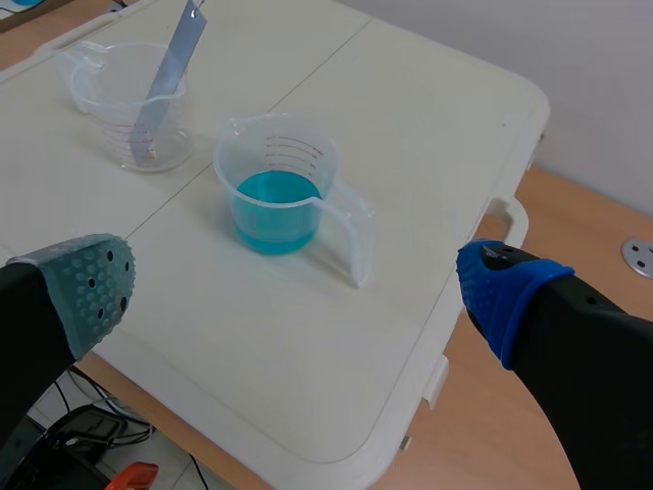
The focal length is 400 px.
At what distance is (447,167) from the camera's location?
42.9cm

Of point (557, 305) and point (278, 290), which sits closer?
point (557, 305)

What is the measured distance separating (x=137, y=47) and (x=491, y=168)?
1.214ft

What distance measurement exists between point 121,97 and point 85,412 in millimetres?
351

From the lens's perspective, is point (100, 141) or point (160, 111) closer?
point (160, 111)

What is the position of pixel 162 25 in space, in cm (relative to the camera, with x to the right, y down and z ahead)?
(-22.1, -28.3, 51.4)

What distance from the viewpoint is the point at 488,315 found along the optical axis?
9.9 cm

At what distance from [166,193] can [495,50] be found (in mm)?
582

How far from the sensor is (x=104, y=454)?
482 millimetres

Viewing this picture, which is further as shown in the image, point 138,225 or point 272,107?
point 272,107

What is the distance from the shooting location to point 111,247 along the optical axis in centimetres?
9.9

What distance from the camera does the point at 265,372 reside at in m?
0.298

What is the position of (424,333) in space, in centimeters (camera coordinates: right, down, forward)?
(7.5, 7.4, 32.6)

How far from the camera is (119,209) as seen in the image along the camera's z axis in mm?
359

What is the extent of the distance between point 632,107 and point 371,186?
1.659 ft

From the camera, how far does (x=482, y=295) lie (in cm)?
10.1

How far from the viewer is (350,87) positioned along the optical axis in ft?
1.590
